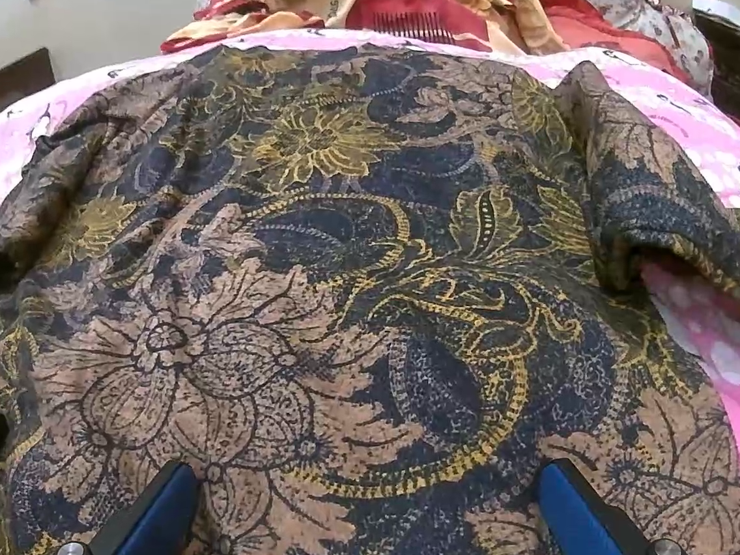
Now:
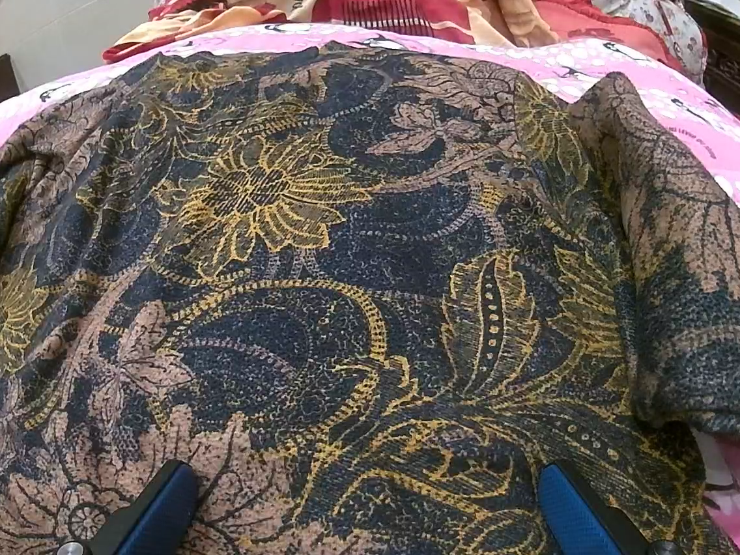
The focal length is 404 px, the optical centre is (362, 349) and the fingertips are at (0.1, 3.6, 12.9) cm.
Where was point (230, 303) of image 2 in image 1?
[294, 205]
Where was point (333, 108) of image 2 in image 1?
[371, 90]
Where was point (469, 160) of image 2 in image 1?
[474, 127]
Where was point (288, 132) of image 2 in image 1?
[336, 105]
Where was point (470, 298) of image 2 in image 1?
[471, 211]
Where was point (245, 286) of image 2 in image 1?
[305, 196]
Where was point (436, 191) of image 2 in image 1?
[448, 147]
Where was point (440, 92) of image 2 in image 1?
[453, 81]
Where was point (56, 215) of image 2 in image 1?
[137, 159]
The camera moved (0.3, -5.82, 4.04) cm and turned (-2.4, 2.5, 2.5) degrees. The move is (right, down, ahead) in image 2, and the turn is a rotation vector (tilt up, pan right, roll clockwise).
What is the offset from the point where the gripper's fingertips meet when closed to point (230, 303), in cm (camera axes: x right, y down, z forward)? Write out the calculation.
Same point in image 1: (294, 205)
Lens distortion: too large to triangulate
Depth ≈ 13.7 cm
Right of the camera ≈ -4.7 cm
Down from the camera ≈ -1.6 cm
Offset = (right, down, depth) − fingertips = (-4.7, -1.6, 13.7) − (0.1, 3.6, 12.9) = (-4.8, -5.2, 0.8) cm
Would the fingertips close on that exact spot? no
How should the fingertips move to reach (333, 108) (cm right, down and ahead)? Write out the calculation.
Same point in image 1: (371, 90)
Lens distortion: too large to triangulate
Depth ≈ 18.1 cm
Right of the camera ≈ -1.5 cm
Down from the camera ≈ -12.5 cm
Offset = (right, down, depth) − fingertips = (-1.5, -12.5, 18.1) − (0.1, 3.6, 12.9) = (-1.6, -16.1, 5.2) cm
Would the fingertips close on that exact spot? no
